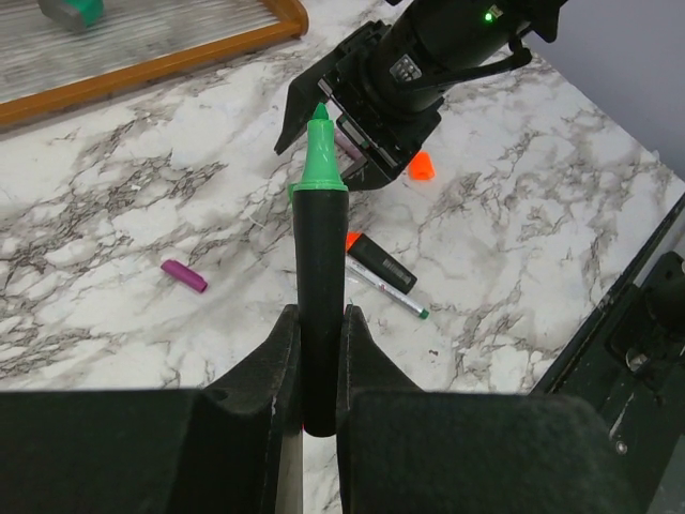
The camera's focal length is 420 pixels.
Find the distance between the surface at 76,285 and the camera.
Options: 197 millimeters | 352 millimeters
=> 352 millimeters
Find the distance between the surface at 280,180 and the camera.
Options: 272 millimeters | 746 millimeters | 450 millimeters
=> 450 millimeters
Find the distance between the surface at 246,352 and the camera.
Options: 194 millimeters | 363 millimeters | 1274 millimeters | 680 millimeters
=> 363 millimeters
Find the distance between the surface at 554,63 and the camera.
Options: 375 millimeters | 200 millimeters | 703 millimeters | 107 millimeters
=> 703 millimeters
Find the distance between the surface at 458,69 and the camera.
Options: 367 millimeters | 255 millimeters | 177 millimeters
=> 255 millimeters
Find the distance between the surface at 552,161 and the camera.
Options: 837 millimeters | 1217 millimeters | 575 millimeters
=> 575 millimeters
